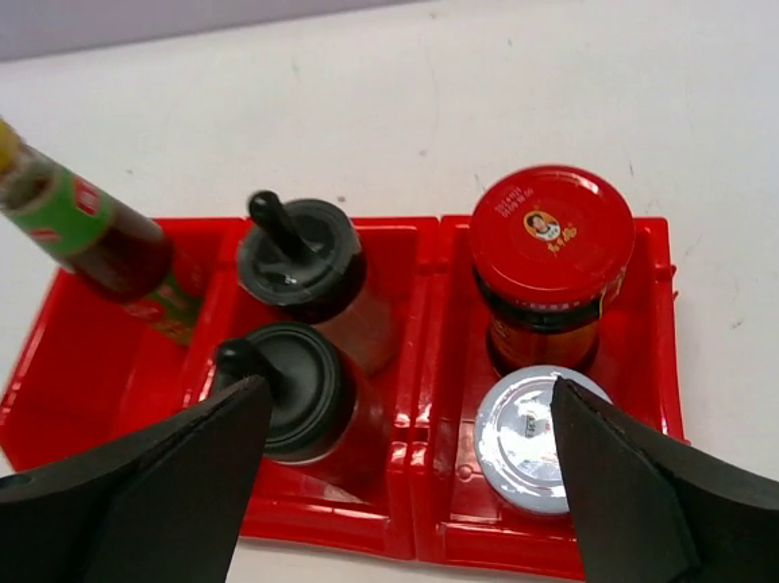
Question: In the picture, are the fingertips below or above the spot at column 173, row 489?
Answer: Above

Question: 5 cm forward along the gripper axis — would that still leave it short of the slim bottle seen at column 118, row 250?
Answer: Yes

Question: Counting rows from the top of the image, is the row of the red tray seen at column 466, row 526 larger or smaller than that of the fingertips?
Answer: Larger

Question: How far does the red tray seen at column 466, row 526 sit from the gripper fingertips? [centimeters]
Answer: 13.4

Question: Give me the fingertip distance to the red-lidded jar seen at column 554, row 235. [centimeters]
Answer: 9.8

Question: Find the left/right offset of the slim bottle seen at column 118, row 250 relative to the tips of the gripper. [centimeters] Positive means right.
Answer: -16.1

